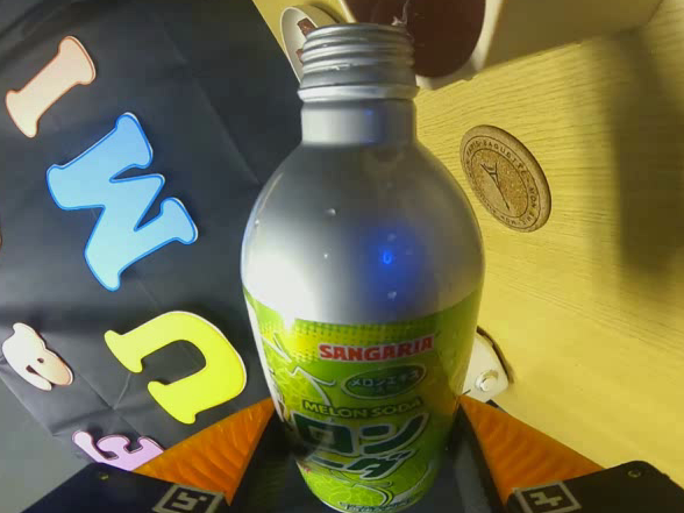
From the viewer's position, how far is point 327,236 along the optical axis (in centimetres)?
7.8

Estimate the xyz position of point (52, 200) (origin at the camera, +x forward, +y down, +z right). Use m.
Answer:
(0.731, -0.152, -0.717)

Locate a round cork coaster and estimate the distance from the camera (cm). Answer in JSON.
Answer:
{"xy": [505, 178], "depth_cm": 28.9}

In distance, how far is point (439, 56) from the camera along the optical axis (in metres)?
0.10

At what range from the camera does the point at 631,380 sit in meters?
0.26

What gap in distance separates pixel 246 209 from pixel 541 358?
0.63 m

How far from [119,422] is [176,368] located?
0.34m

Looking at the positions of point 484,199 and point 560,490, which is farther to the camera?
point 484,199

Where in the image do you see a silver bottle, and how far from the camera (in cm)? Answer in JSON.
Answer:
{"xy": [365, 283], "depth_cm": 7.7}

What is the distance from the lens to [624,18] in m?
0.08

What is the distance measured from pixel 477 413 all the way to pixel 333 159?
0.361ft

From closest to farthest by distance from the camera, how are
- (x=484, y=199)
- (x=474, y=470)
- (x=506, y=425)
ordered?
(x=474, y=470)
(x=506, y=425)
(x=484, y=199)

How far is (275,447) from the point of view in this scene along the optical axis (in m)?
0.12

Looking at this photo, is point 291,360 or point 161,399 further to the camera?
point 161,399

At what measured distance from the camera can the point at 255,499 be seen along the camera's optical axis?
0.279 feet

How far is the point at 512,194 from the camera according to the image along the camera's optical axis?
295mm

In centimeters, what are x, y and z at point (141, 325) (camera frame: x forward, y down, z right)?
(80.8, 18.7, -48.0)

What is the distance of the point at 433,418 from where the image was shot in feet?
0.34

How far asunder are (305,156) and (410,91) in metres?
0.03
